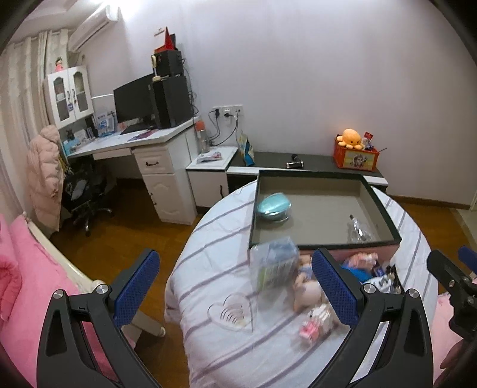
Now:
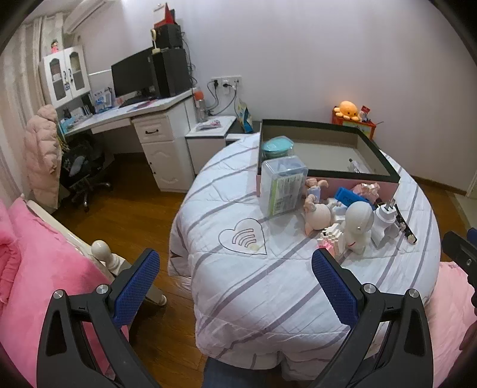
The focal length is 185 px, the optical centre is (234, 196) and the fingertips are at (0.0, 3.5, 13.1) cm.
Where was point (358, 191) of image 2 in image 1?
[354, 262]
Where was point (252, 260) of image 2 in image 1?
[238, 335]
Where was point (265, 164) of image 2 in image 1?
[255, 246]
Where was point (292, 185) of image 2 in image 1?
[282, 268]
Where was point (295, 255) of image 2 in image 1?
[280, 332]
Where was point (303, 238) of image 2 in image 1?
[290, 314]
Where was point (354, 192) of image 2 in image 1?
[350, 264]
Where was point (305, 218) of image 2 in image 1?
[295, 295]
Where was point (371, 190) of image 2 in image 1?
[368, 261]
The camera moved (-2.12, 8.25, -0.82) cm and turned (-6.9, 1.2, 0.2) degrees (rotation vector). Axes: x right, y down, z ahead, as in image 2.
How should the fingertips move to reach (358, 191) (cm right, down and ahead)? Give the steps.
Same point in image 1: (354, 262)
Lens distortion: too large to triangulate
Depth by eye ≈ 25.1 cm
Right of the camera ≈ 20.2 cm
Down from the camera ≈ -0.9 cm
Offset = (right, down, depth) − fingertips = (20.2, -0.9, 25.1) − (0.0, 3.5, 13.1) = (20.2, -4.4, 12.0) cm
Would closing now pinch that exact spot? no
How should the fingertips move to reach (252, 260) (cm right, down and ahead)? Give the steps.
Same point in image 1: (238, 335)
Lens distortion: too large to triangulate
Depth by eye ≈ 22.9 cm
Right of the camera ≈ 2.3 cm
Down from the camera ≈ 8.3 cm
Offset = (right, down, depth) − fingertips = (2.3, 8.3, 22.9) − (0.0, 3.5, 13.1) = (2.3, 4.8, 9.8) cm
Would closing now pinch that exact spot? no
